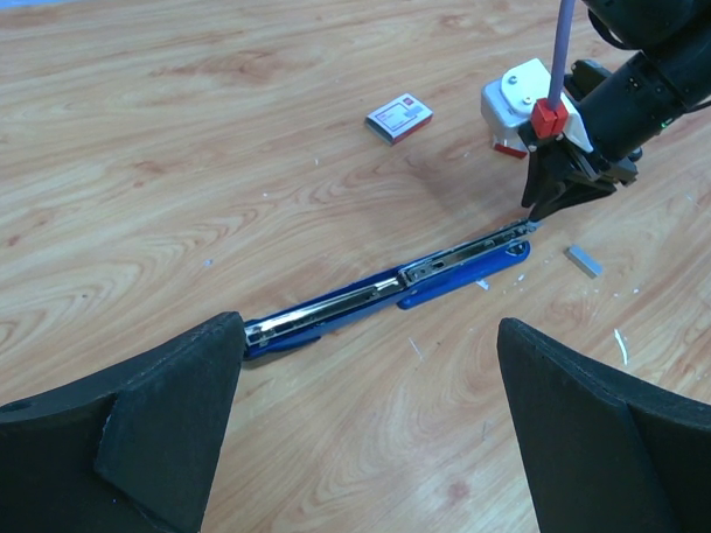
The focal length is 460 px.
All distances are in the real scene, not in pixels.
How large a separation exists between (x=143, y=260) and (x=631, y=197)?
0.51 m

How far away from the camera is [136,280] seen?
1.110 ft

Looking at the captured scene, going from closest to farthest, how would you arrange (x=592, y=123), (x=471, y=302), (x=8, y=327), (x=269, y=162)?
(x=8, y=327), (x=592, y=123), (x=471, y=302), (x=269, y=162)

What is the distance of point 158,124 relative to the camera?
41.8 centimetres

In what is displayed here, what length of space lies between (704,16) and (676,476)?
34.0 centimetres

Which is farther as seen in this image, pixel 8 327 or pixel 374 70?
pixel 374 70

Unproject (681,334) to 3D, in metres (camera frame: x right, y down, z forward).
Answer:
(0.312, 0.065, 0.423)

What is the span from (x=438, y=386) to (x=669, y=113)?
0.26m

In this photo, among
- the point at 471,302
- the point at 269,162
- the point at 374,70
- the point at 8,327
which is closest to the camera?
the point at 8,327

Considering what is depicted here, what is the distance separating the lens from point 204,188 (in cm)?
39.3

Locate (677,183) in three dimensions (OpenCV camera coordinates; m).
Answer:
(0.396, -0.102, 0.544)

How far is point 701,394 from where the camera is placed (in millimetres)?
392

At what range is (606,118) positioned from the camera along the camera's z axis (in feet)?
1.09

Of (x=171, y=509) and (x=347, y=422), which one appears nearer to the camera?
(x=171, y=509)

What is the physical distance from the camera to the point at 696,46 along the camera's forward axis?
28.8 cm

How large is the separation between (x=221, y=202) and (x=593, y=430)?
0.35m

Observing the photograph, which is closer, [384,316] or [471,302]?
[384,316]

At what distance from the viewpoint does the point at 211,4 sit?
0.53 meters

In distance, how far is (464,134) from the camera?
50.3 cm

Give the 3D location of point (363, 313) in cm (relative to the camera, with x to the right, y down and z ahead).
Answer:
(0.6, 3.6, 35.0)

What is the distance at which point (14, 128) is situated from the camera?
0.38 meters

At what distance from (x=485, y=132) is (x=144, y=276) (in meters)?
0.39

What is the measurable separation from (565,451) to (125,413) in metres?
0.09
